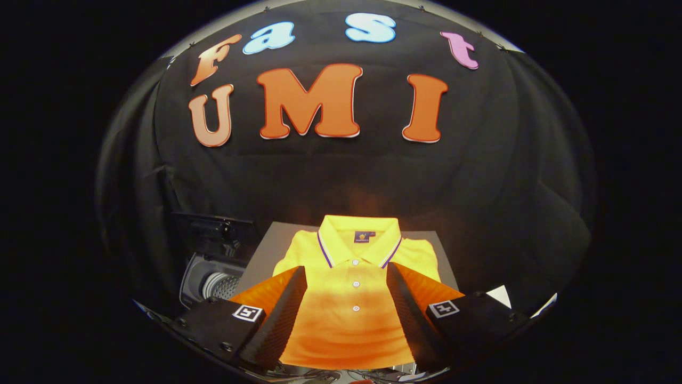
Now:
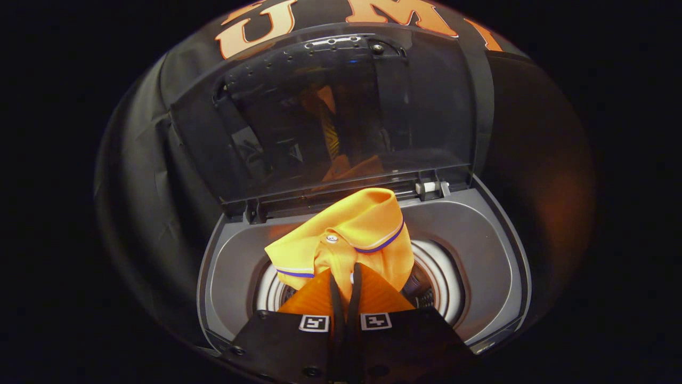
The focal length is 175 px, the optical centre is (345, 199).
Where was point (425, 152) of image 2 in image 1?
hidden
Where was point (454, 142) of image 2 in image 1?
hidden
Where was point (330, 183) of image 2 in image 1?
hidden
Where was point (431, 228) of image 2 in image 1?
hidden
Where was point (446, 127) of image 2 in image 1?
hidden
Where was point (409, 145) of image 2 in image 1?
hidden
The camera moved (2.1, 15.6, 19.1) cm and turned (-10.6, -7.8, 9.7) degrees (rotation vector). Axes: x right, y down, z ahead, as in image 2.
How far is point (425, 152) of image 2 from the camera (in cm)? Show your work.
Same point in image 1: hidden, so can't triangulate
Depth ≈ 18.9 cm
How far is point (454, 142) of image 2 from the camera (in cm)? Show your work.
Same point in image 1: hidden, so can't triangulate
Depth ≈ 17.6 cm
